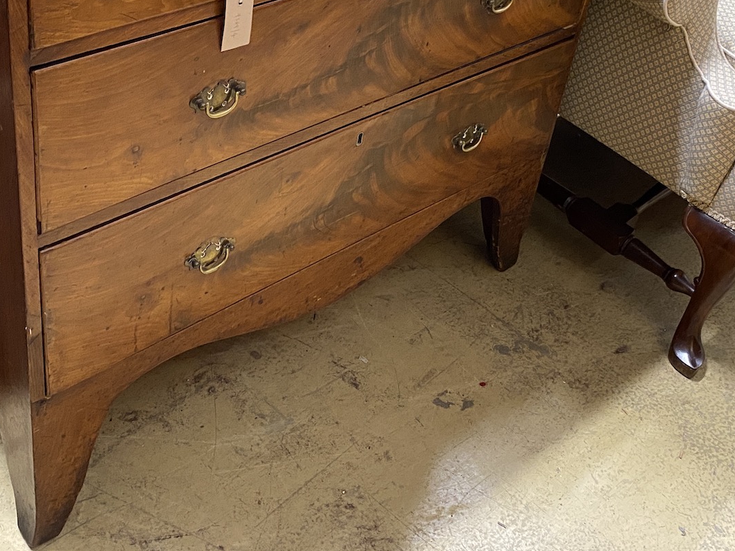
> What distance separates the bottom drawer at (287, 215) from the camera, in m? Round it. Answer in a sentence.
The distance from the camera to the bottom drawer at (287, 215) is 2.1m.
